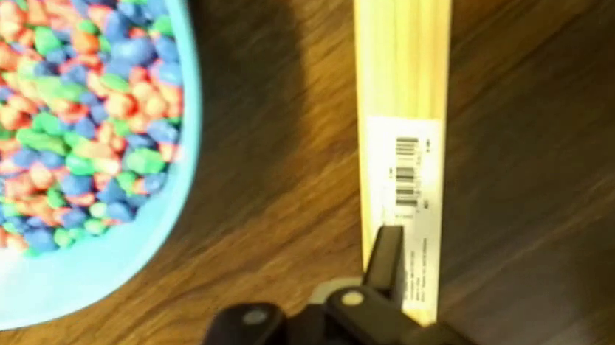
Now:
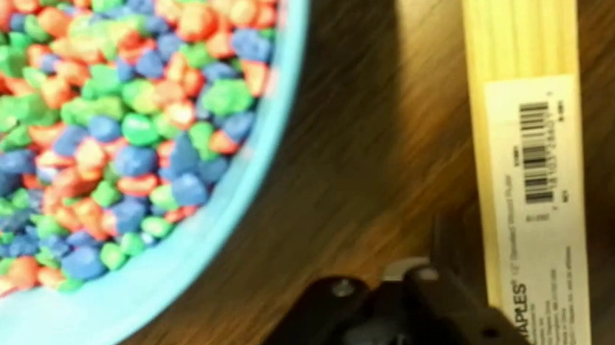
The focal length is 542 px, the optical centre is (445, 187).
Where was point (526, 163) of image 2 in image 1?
[398, 178]
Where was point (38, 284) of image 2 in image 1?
[6, 246]
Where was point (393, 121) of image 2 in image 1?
[296, 128]
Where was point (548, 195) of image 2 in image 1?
[413, 202]
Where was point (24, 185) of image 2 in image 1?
out of view
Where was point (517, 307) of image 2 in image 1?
hidden
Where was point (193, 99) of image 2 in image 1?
[119, 155]
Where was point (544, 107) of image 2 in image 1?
[415, 140]
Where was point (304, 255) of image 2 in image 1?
[221, 214]
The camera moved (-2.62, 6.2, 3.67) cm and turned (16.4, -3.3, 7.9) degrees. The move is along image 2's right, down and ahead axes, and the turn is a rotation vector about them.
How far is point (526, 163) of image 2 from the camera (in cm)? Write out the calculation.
Same point in image 1: (398, 178)
Lens distortion: small
With the camera's turn undone = (398, 178) rotated by (-16.4, 3.3, -7.9) degrees = (438, 341)
Shift in y = 341 - 163 = 178 px
Pixels from centre = 341 - 187 = 154 px
Depth = (focal length × move down - pixels from centre × move ahead) / shift = (542 × 6.2 - 154 × 3.67) / 178 = (3360.4 - 565.18) / 178 = 2795.22 / 178 = 15.7 cm
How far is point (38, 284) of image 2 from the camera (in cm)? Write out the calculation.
Same point in image 1: (6, 246)
Lens distortion: small
With the camera's turn undone = (6, 246) rotated by (-16.4, 3.3, -7.9) degrees = (42, 469)
Shift in y = 469 - 284 = 185 px
Pixels from centre = 469 - 187 = 282 px
Depth = (focal length × move down - pixels from centre × move ahead) / shift = (542 × 6.2 - 282 × 3.67) / 185 = (3360.4 - 1034.94) / 185 = 2325.46 / 185 = 12.6 cm
